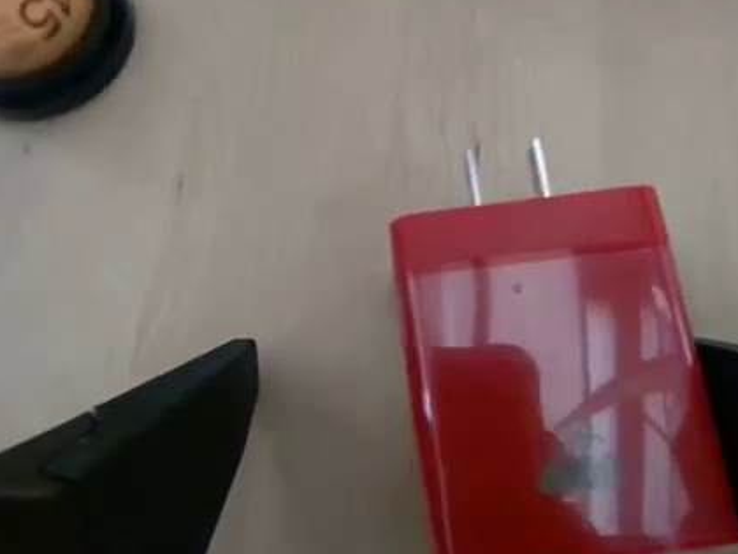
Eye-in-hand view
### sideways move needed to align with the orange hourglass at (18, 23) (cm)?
9.0 cm left

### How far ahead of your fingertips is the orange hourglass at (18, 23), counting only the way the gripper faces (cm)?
2.8 cm

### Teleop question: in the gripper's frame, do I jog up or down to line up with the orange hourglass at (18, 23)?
up

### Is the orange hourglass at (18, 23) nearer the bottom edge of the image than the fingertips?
no

